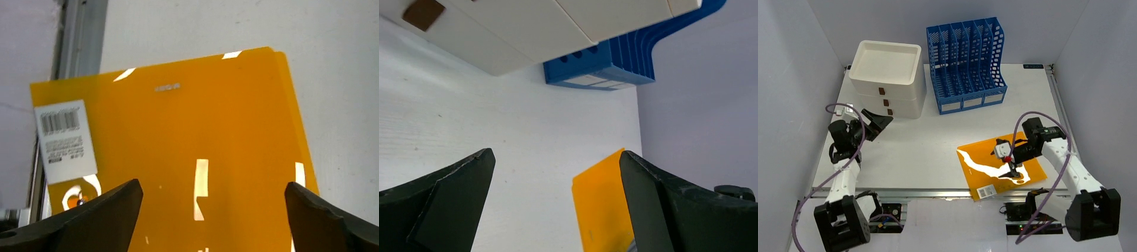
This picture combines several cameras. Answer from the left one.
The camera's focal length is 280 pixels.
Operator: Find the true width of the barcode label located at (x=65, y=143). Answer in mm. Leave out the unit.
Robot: 45
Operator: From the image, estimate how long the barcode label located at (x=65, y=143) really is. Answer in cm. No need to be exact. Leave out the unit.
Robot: 7
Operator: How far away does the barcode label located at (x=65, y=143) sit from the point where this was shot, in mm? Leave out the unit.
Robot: 247
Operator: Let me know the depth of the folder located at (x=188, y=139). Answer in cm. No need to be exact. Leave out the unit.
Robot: 26
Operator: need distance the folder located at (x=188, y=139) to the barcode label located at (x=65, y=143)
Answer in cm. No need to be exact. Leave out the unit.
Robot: 11
